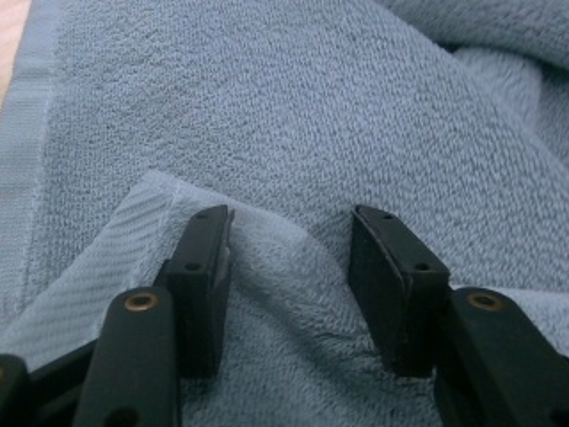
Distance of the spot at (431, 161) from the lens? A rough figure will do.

11 cm

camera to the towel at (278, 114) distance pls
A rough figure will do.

12 cm

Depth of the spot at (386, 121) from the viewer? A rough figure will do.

12 cm

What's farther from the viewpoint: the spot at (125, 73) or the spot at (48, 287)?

the spot at (125, 73)

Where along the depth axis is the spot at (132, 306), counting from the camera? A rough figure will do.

7 cm

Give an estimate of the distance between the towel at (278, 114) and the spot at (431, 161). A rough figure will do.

5 cm

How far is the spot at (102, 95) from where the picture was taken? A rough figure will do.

12 cm

